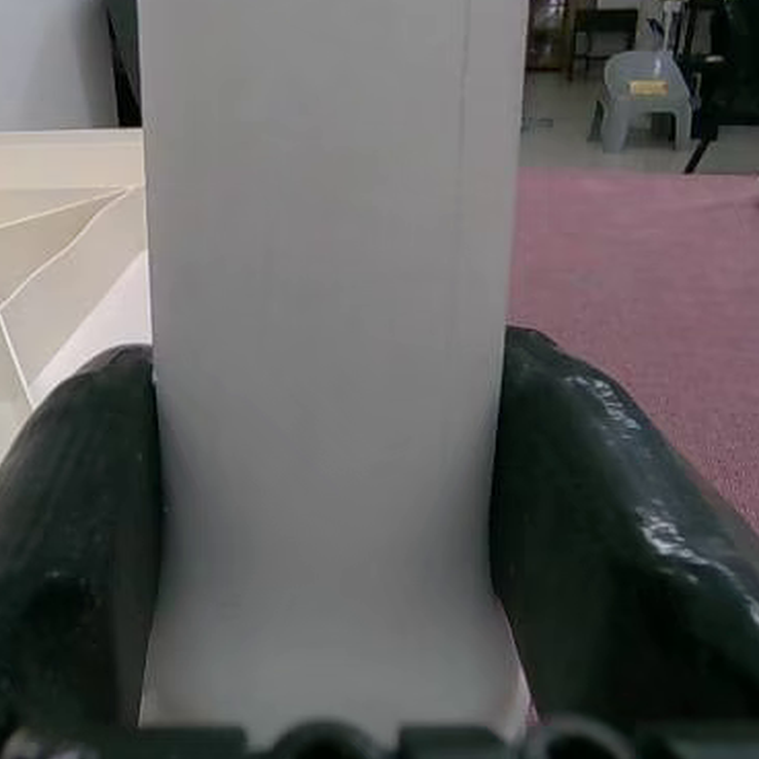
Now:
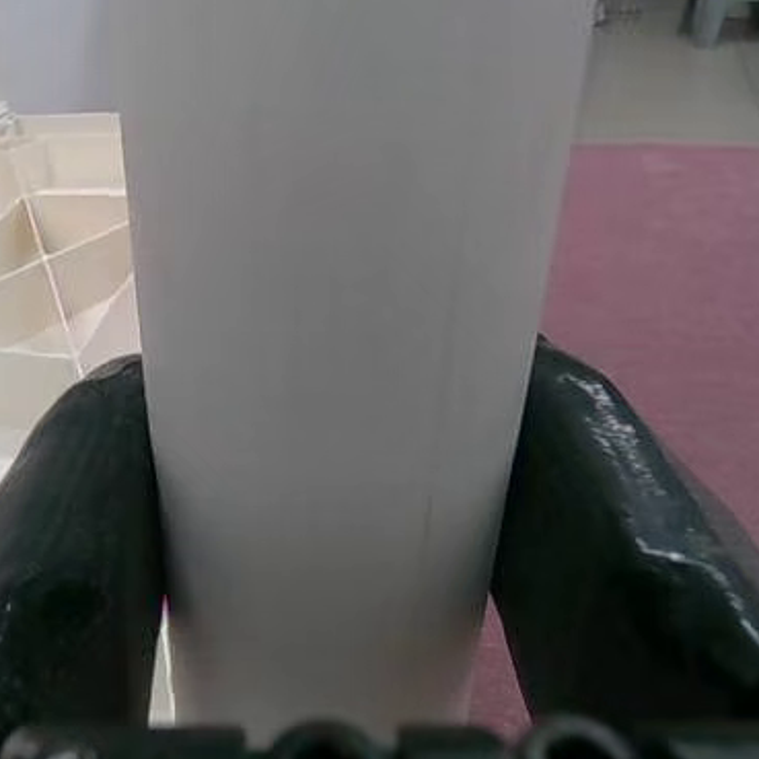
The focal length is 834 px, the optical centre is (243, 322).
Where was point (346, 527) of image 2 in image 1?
moved
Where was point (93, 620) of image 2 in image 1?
on the gripper
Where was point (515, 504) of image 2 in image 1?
on the gripper
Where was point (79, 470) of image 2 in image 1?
on the gripper
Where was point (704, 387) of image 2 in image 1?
[674, 349]
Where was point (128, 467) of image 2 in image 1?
on the gripper
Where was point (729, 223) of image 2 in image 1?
[673, 230]
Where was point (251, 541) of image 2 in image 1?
moved
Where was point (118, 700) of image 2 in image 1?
on the gripper
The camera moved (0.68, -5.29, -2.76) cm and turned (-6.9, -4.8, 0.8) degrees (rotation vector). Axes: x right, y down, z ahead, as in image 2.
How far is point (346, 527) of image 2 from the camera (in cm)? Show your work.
In image 1: it moved, so can't triangulate
Depth by eye ≈ 6.7 cm
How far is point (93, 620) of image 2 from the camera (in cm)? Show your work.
In image 1: it moves with the camera, so can't triangulate
Depth by eye ≈ 5.9 cm
